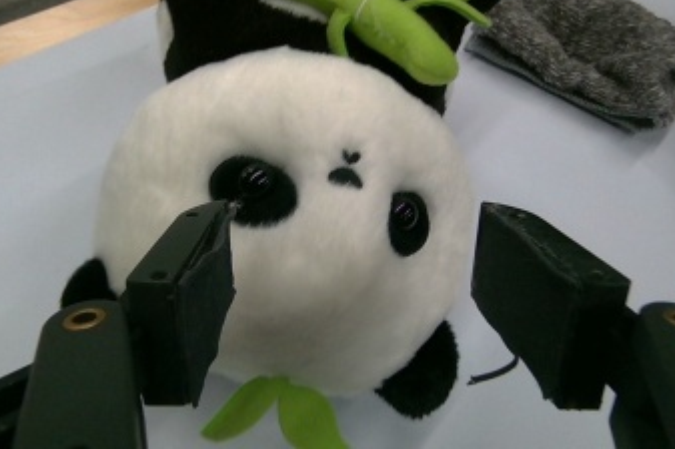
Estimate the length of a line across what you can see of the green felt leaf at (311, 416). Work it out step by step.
True span ≈ 2.4 cm
Endpoints: (279, 416), (335, 416)
Span in the image = 335 − 279 = 56 px
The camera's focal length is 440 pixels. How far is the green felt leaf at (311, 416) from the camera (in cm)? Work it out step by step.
Distance from the camera = focal length × true span ÷ span in the image = 440 × 2.4 ÷ 56 = 18.9 cm
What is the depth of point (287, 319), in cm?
15.2
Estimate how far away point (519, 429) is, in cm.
19.3
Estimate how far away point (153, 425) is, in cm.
17.6
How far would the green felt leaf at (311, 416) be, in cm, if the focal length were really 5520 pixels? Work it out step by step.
Distance from the camera = focal length × true span ÷ span in the image = 5520 × 2.4 ÷ 56 = 236.6 cm
